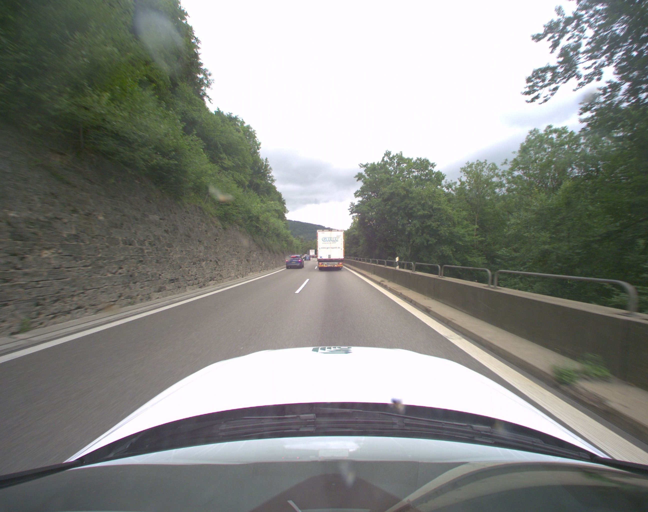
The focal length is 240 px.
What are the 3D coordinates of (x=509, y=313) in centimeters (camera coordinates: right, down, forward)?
(332, 106, 445)

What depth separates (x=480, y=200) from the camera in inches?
1293

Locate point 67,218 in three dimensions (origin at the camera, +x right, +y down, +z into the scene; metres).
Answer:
(-6.62, -0.90, 6.15)

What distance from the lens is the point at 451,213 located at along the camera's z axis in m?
24.4

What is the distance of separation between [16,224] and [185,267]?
18.5 feet

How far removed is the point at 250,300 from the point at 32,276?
4.95 meters

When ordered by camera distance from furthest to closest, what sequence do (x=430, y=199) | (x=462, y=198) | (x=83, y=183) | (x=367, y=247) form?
(x=367, y=247), (x=462, y=198), (x=430, y=199), (x=83, y=183)

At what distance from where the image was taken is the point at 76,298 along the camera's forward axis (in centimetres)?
583

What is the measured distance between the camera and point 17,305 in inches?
187

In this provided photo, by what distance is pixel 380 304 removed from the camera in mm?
7541

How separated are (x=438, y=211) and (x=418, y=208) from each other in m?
1.86

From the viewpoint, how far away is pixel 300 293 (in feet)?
32.3

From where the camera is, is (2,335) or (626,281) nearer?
(2,335)

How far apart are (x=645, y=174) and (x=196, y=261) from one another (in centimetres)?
2013

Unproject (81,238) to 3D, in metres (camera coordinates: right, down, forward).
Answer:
(-6.44, -0.41, 6.33)

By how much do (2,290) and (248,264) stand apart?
1414 centimetres

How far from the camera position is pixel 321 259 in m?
22.2

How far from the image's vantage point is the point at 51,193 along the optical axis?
5898 millimetres

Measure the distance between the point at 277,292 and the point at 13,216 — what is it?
23.4 ft

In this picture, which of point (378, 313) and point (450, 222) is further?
point (450, 222)

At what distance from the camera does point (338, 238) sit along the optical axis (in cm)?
2228

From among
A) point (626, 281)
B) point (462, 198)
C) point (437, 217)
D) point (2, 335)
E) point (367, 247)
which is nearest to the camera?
point (2, 335)

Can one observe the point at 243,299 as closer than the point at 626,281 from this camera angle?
Yes
